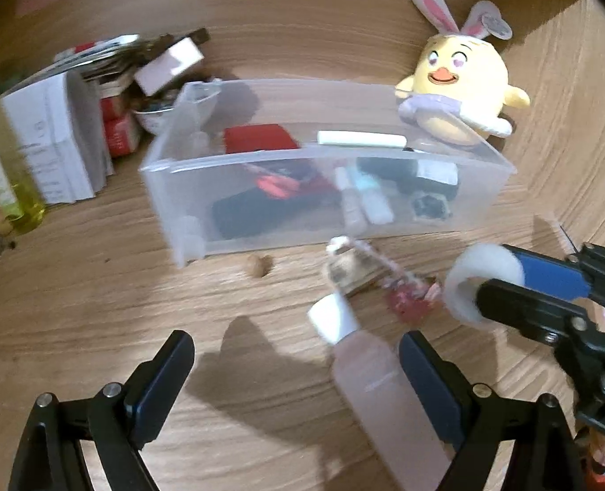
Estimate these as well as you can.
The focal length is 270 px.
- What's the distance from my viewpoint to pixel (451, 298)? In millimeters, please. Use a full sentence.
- In this image, the depth of pixel (451, 298) is roughly 111 millimeters.
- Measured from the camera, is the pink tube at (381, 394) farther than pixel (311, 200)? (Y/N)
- N
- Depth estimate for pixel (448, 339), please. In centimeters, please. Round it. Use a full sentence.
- The estimated depth of pixel (448, 339) from the camera is 15 centimeters.
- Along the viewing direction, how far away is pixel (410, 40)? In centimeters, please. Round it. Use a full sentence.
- Along the camera's viewing axis, pixel (410, 40) is 32 centimeters out.
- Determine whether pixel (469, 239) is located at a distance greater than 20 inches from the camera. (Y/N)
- N
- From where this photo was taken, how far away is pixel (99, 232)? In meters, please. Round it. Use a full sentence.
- Measured from the camera, pixel (99, 232) is 0.18 meters away.
